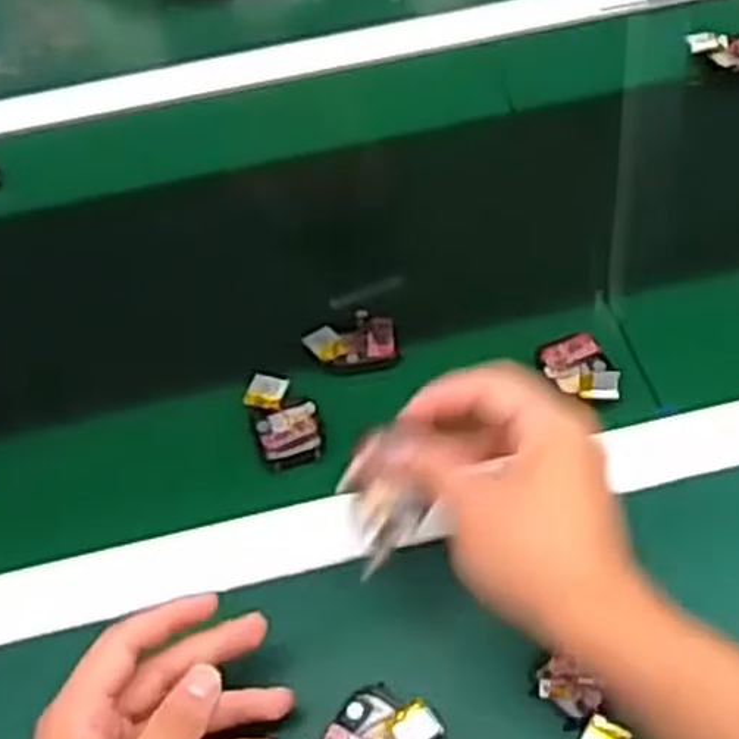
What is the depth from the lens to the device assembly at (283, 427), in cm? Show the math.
Opposite edges: (277, 376), (277, 470)
Real size across the line of sight ≈ 5.3 cm
Apparent size = 470 − 376 = 94 px
Focal length ≈ 1070 px
Distance from the camera = focal length × real size ÷ apparent size = 1070 × 5.3 ÷ 94 = 60.3 cm
